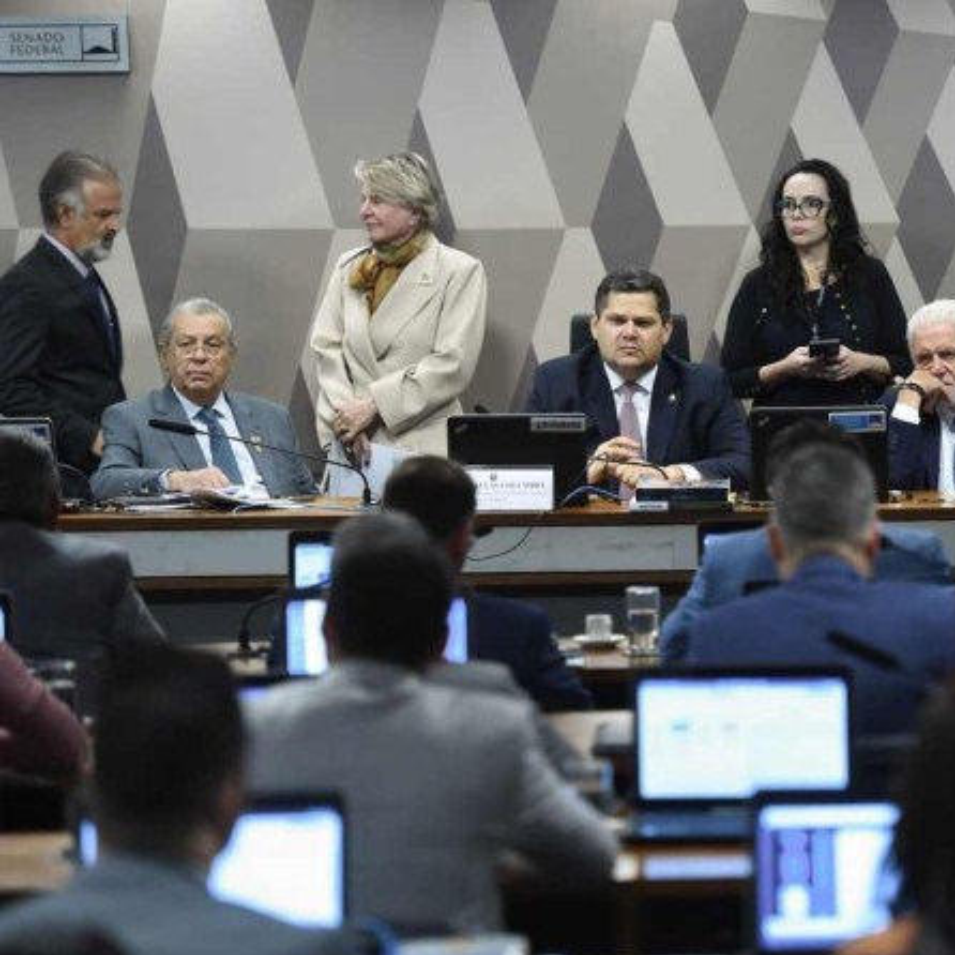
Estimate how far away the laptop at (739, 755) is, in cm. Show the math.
Edges: (633, 754), (850, 754)
Real span ≈ 35.6 cm
Apparent span = 850 − 633 = 217 px
Focal length ≈ 4490 px
Depth = focal length × real span / apparent span = 4490 × 35.6 / 217 = 736.6 cm
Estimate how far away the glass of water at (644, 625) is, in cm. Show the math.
Edges: (642, 585), (642, 656)
Real span ≈ 17.6 cm
Apparent span = 656 − 585 = 71 px
Depth = focal length × real span / apparent span = 4490 × 17.6 / 71 = 1113.0 cm
